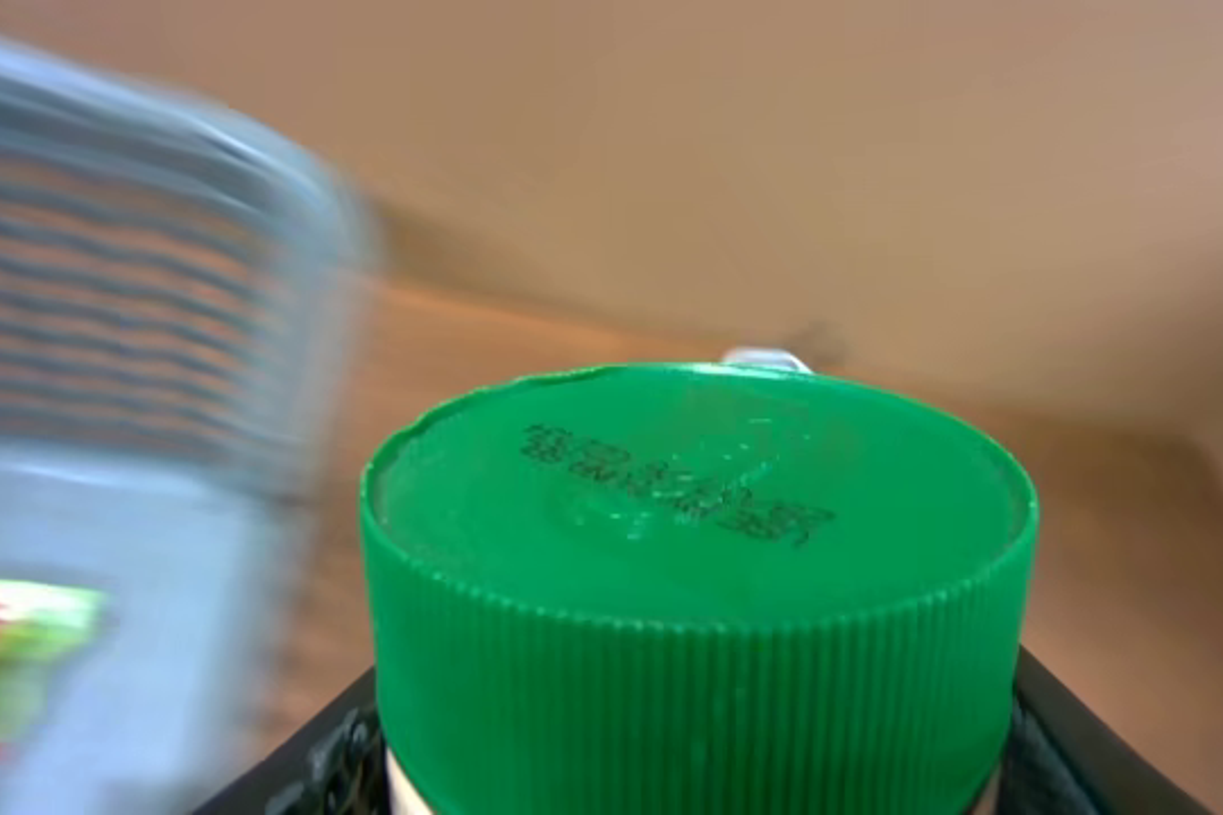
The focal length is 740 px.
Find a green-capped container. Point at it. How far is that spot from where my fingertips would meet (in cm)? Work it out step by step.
Where the fingertips would meet: pixel (695, 669), depth ≈ 9.5 cm
Green-capped container: pixel (698, 564), depth ≈ 5.7 cm
Forward = object depth - fingertip depth = 5.7 - 9.5 = -3.8 cm
Right of the fingertips ≈ 0.1 cm
Down from the fingertips ≈ -2.2 cm
Total distance = √(forward² + right² + down²) = √((-3.8)² + 0.1² + (-2.2)²) = 4.4 cm
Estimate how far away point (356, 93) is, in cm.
49.5
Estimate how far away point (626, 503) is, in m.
0.066
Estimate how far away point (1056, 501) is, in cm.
83.2
